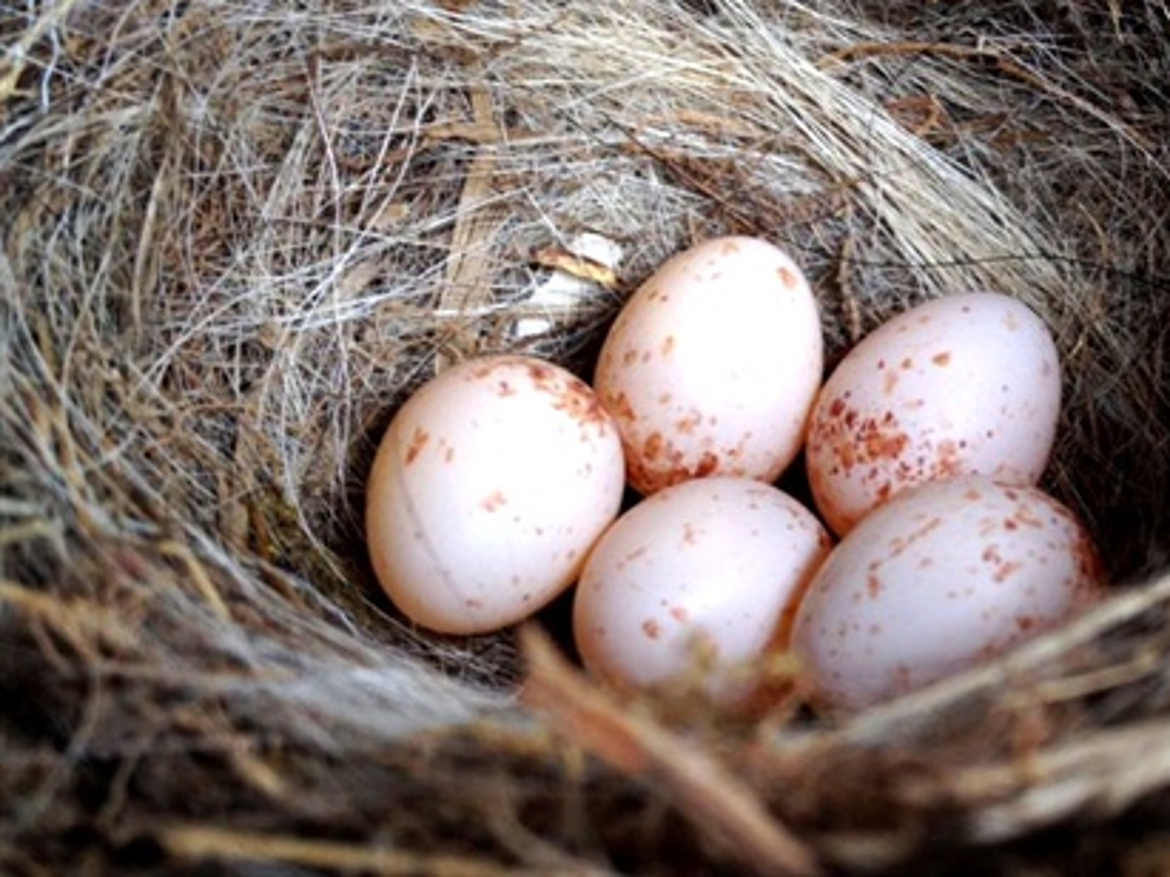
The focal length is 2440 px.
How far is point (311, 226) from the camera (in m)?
0.15
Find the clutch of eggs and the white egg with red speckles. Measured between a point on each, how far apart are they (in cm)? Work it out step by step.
Clutch of eggs: at (710, 494), depth ~ 14.2 cm
White egg with red speckles: at (940, 587), depth ~ 12.8 cm
Offset across the image ~ 1.4 cm
Depth offset = 14.2 - 12.8 = 1.4 cm
Straight-line distance = sqrt(offset across the image**2 + depth offset**2) = sqrt(1.4**2 + 1.4**2) = 2.0 cm
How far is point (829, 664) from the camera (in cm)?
12.8
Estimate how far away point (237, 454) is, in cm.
14.7
